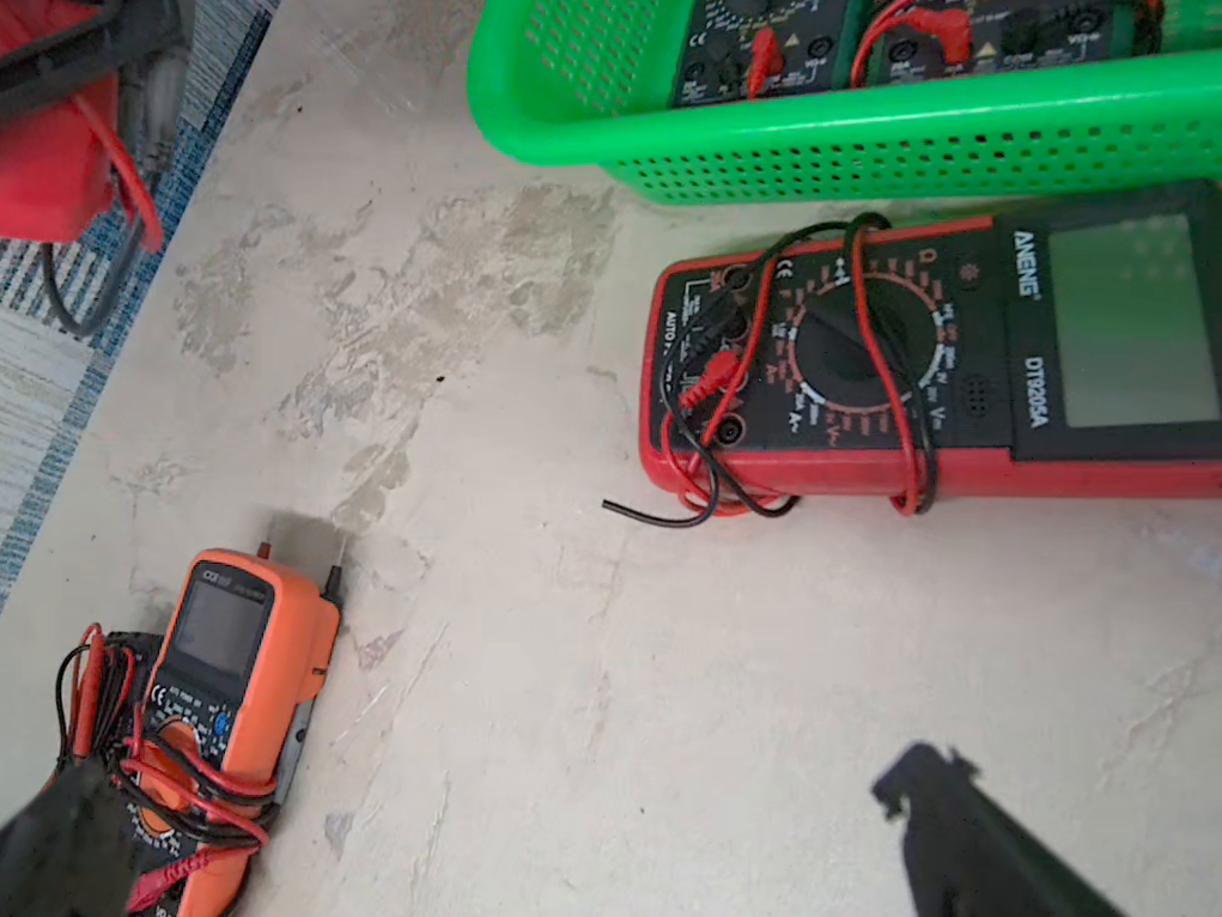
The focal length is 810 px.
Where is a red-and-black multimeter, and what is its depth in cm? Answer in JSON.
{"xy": [1090, 326], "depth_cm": 23.9}
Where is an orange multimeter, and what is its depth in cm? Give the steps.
Pixel: (222, 715)
Edges: (125, 750), (281, 801)
Apparent span = √((281 - 125)² + (801 - 750)²) = 164 px
Physical span ≈ 7.8 cm
Depth = focal length × physical span / apparent span = 810 × 7.8 / 164 = 38.5 cm
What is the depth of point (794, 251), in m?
0.299
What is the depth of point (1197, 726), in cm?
21.8
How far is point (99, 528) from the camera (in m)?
0.561
